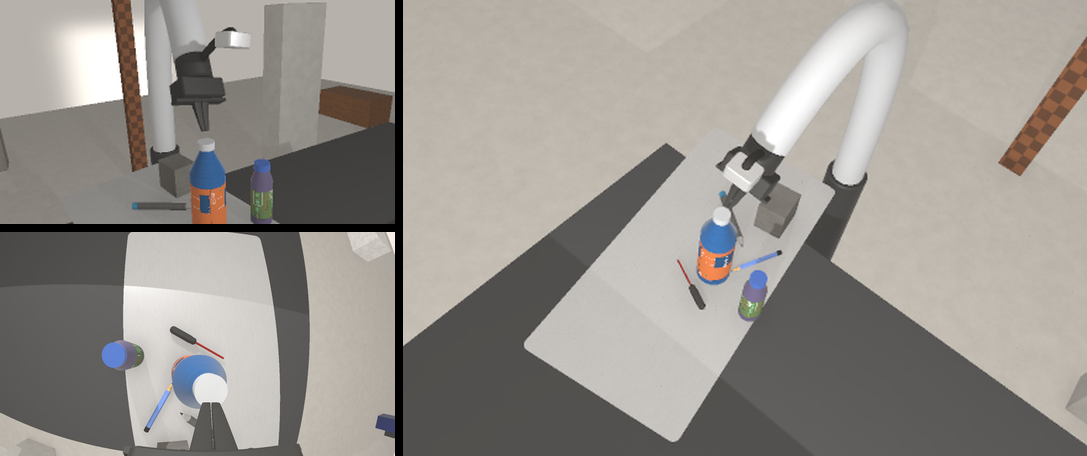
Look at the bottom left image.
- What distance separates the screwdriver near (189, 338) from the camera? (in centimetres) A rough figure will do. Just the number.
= 33
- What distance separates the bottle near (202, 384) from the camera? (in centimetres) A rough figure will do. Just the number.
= 15
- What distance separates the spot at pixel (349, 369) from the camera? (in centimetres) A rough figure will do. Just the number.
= 142
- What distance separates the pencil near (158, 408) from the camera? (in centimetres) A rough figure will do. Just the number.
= 32
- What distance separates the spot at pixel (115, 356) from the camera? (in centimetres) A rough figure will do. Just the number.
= 20
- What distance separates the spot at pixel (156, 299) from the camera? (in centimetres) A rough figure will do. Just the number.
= 34
